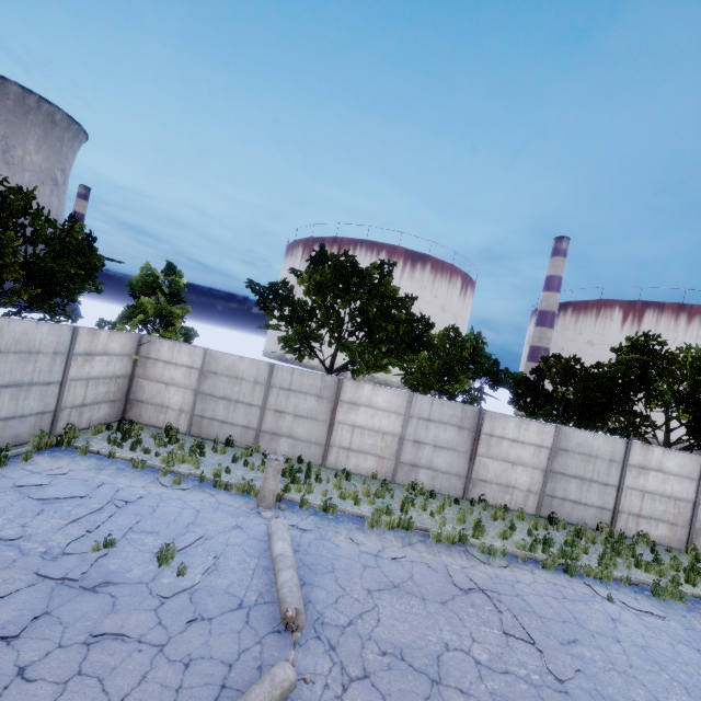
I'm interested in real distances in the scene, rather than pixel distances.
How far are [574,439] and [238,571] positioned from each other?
13130 millimetres

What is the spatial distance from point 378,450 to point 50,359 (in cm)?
1158

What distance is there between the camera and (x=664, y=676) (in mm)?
6609

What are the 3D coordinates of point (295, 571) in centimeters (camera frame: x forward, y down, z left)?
(681, 429, 107)

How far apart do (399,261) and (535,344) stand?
33.5 meters

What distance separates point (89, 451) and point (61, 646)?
7573 millimetres

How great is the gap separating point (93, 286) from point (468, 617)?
17.4 m

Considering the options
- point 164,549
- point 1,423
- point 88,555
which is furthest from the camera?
point 1,423

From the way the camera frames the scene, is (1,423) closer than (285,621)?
No

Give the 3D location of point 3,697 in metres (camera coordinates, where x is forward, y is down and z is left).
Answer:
(4.01, 3.97, 3.97)

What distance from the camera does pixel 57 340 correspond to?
1092cm

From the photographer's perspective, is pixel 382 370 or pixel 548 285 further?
pixel 548 285

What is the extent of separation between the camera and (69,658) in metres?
4.59

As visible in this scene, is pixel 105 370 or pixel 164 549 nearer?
pixel 164 549

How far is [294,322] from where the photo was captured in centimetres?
1850

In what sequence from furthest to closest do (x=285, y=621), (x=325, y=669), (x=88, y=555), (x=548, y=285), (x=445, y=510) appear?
(x=548, y=285), (x=445, y=510), (x=88, y=555), (x=285, y=621), (x=325, y=669)

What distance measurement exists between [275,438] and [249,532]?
6.10m

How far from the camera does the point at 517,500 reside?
1391cm

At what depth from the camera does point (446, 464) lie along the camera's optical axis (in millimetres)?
14109

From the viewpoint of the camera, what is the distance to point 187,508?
8.91 meters

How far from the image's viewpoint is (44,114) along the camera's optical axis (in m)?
74.1

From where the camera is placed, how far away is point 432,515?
459 inches

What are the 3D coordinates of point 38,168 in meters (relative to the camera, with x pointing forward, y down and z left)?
(75.38, -39.22, 67.01)
